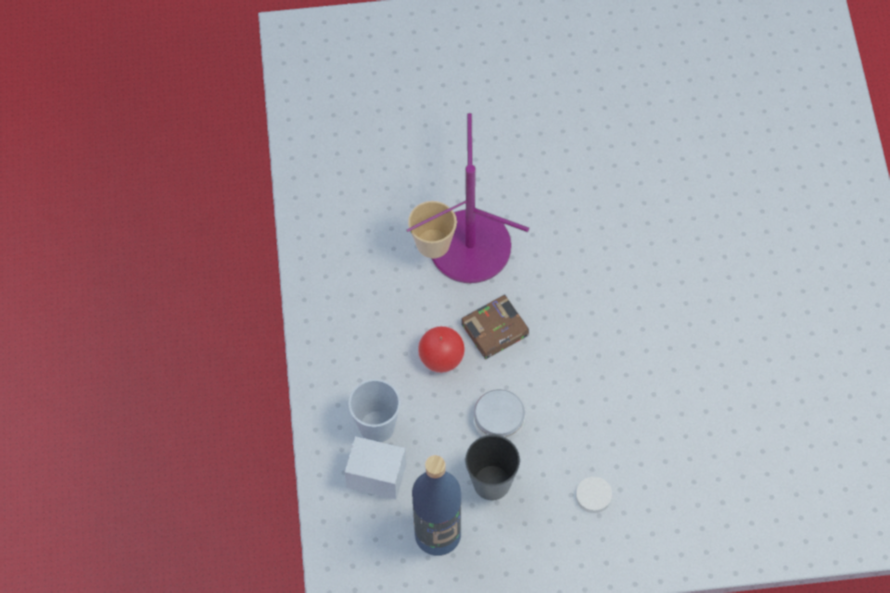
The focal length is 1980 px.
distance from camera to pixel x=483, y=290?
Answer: It's about 3.40 m away.
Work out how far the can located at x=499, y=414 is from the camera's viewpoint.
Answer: I'd say 3.26 m.
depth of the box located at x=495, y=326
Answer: Approximately 3.34 m.
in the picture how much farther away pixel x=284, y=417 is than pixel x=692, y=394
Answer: About 1.01 m.
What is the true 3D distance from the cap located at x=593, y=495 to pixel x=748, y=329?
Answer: The distance is about 0.41 m.
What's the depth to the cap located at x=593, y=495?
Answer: I'd say 3.21 m.
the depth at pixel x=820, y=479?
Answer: About 3.24 m from the camera.
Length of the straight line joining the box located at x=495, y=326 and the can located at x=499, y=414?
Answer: approx 0.16 m
